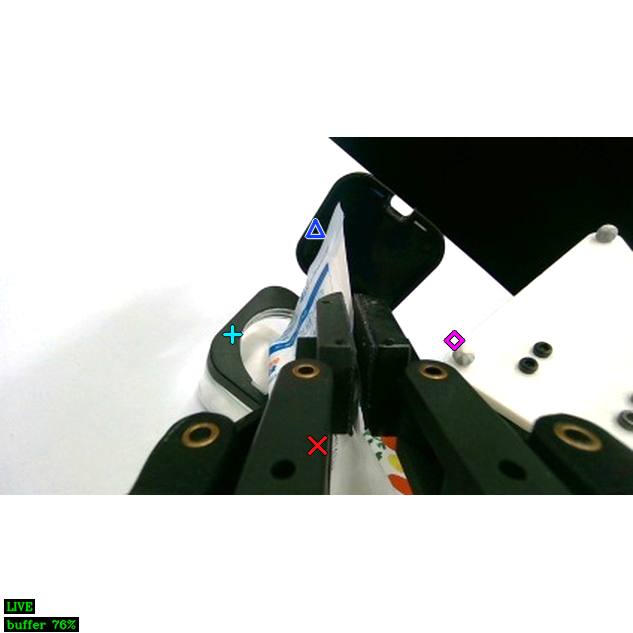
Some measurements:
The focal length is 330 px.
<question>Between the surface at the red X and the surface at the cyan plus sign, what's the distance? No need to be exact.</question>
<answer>13cm</answer>
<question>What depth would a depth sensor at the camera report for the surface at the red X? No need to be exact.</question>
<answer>5cm</answer>
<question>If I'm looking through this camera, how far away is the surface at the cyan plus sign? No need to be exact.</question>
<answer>18cm</answer>
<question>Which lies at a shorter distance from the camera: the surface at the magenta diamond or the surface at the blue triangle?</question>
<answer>the surface at the blue triangle</answer>
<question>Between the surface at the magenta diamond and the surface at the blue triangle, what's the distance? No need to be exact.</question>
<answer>26cm</answer>
